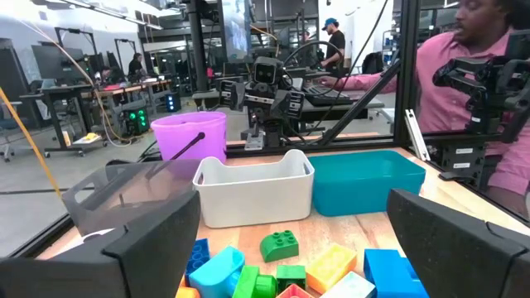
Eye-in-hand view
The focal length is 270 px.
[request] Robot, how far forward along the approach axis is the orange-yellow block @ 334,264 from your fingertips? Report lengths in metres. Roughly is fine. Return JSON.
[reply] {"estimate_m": 0.15}
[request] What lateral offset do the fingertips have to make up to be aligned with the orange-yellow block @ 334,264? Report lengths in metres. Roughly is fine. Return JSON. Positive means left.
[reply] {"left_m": -0.07}
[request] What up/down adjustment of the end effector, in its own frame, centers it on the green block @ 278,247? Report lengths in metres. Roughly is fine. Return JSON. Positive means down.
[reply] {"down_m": 0.19}
